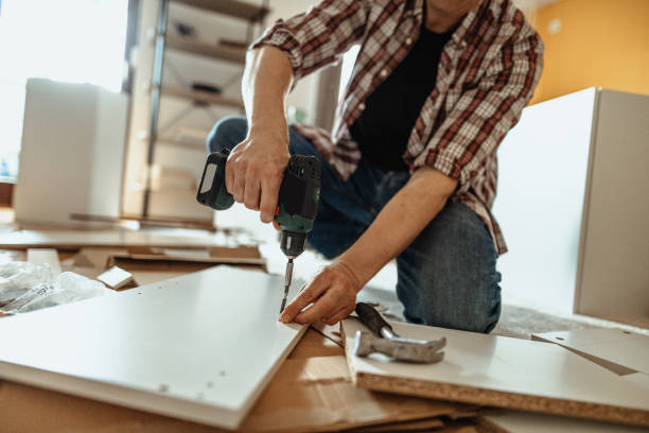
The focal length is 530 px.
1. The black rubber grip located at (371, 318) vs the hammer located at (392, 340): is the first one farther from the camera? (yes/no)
Yes.
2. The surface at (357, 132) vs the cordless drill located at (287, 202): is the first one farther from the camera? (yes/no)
Yes.
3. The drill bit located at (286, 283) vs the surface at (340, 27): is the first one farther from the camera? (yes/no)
No.
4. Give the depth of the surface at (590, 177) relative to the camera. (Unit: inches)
Somewhere near 48.0 inches.
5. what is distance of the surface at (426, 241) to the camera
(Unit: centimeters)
Roughly 112.6 centimeters.
